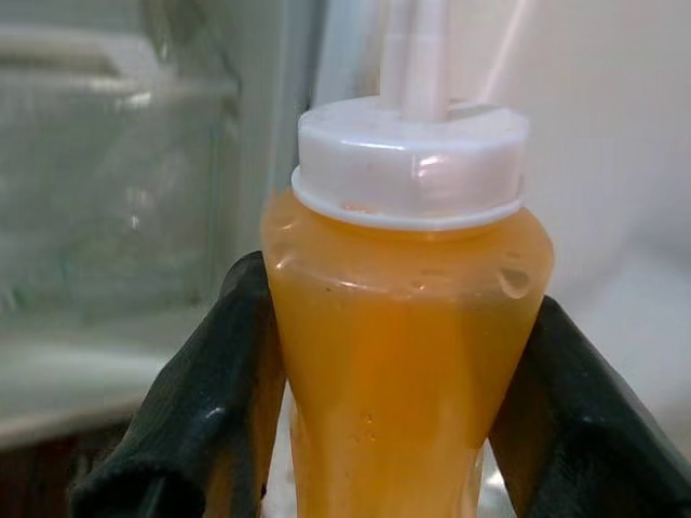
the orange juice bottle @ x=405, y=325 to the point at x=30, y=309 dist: 39 centimeters
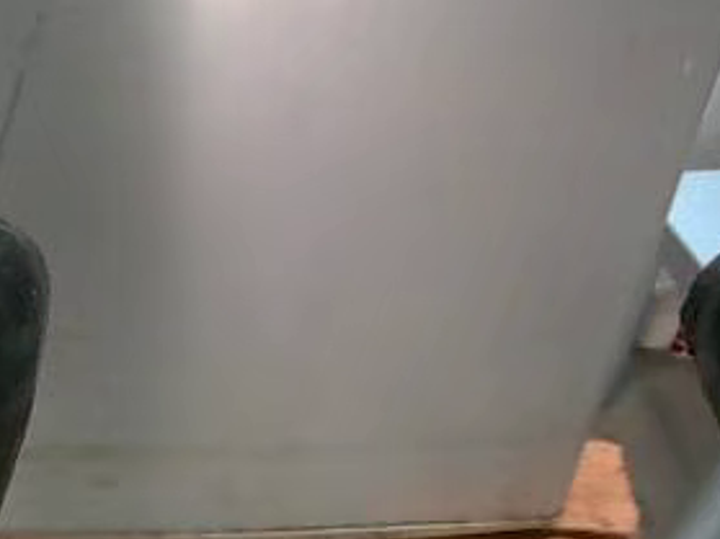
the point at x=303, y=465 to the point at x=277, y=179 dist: 24 centimeters
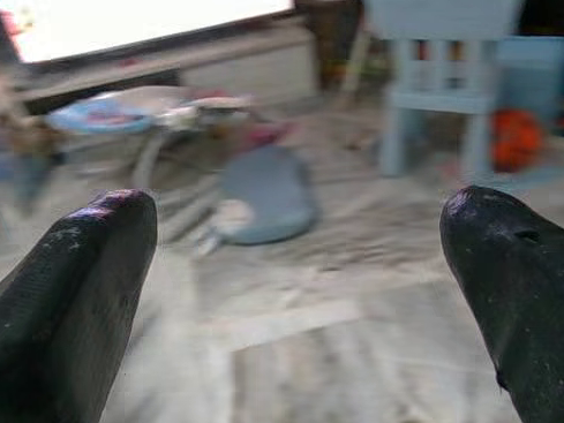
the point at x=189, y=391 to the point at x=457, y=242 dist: 100 centimeters
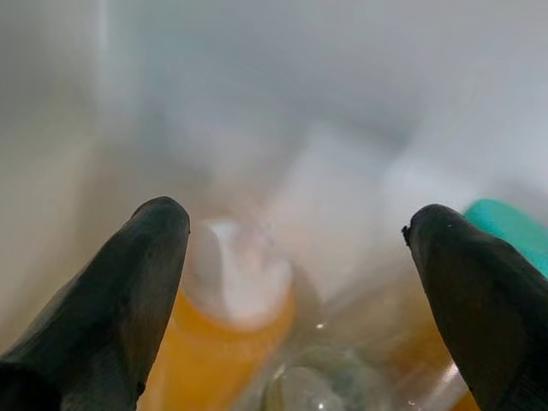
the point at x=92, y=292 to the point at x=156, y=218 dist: 2 centimeters
